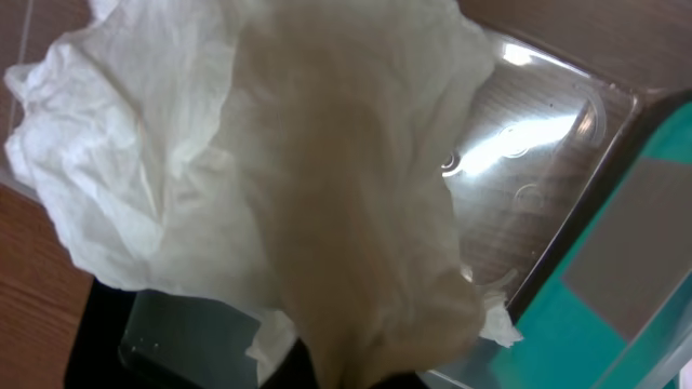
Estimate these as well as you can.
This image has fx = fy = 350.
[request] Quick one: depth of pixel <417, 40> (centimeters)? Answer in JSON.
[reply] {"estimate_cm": 21}
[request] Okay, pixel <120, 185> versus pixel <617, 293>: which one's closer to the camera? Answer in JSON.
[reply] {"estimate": "pixel <617, 293>"}
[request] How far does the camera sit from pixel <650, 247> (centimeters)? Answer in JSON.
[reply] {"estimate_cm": 16}
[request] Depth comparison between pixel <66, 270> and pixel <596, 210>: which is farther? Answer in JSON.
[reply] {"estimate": "pixel <66, 270>"}
